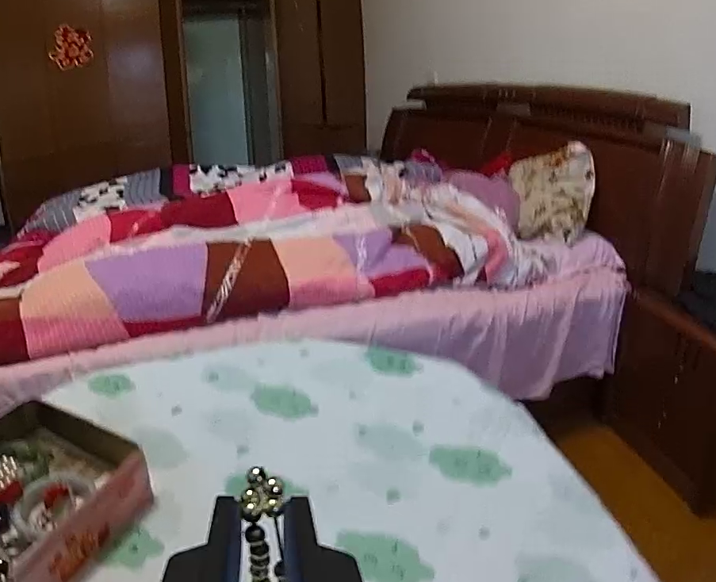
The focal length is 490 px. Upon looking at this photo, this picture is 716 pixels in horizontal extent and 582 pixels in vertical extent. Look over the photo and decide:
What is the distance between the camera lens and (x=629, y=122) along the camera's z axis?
58.04 inches

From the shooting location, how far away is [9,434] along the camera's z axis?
338 millimetres

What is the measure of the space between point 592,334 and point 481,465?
1.12 metres

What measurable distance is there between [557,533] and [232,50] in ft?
14.18

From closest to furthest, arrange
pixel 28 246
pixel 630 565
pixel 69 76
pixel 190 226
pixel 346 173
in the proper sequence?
pixel 630 565, pixel 190 226, pixel 28 246, pixel 346 173, pixel 69 76

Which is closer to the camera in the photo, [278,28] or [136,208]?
[136,208]

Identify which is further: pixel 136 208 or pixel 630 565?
pixel 136 208

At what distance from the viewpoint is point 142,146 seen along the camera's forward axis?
119.60 inches

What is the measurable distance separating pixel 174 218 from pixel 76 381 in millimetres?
806

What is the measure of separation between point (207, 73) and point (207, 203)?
10.110 ft

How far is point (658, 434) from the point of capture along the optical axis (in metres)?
1.23

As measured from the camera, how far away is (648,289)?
1.36 metres

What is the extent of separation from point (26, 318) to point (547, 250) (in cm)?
139.1

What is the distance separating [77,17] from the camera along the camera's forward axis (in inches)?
99.39

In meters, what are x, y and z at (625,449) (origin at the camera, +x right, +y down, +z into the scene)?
(0.881, 0.441, 1.330)

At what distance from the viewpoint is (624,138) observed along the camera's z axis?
147.7cm

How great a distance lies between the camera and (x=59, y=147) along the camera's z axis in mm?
2750

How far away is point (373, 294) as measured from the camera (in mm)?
1124

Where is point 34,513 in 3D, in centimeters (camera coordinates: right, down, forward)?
(-24.5, 16.4, 28.2)

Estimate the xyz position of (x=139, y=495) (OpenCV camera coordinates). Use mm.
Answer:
(-162, 151, 313)

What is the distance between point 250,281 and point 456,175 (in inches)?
38.86

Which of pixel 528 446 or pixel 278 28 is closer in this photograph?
pixel 528 446

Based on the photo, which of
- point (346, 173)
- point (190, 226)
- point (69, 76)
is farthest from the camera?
point (69, 76)
